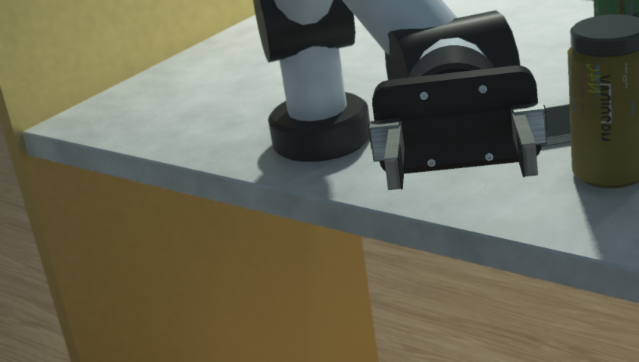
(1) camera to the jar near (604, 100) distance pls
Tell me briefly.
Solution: Around 32.8 in.
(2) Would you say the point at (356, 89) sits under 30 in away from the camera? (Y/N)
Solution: N.
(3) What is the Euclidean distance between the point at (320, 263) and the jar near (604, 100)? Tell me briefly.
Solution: I'd say 35.0 in.
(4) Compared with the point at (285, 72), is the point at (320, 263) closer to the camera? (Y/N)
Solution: N.
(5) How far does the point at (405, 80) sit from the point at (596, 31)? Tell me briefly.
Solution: Straight line: 10.5 in.
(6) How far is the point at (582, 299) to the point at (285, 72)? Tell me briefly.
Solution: The distance is about 51.0 in.
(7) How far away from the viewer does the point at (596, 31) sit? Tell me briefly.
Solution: 32.7 in from the camera.
